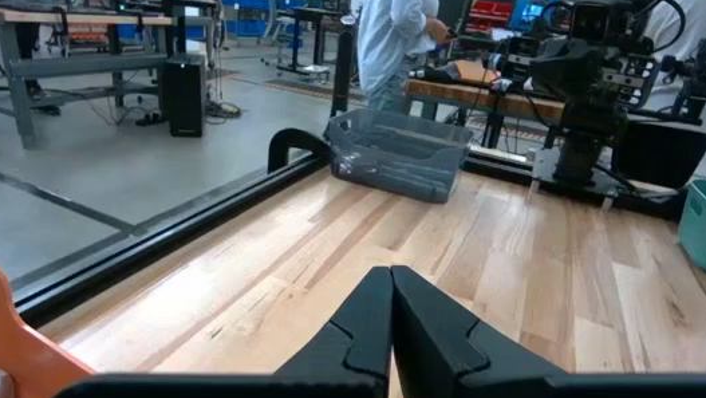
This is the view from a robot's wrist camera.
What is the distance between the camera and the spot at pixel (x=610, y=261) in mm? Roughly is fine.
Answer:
497 millimeters
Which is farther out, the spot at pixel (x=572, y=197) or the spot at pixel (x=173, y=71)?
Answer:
The spot at pixel (x=173, y=71)
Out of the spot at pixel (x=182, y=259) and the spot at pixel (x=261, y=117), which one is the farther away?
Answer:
The spot at pixel (x=261, y=117)
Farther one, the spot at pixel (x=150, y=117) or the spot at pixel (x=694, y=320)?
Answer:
The spot at pixel (x=150, y=117)
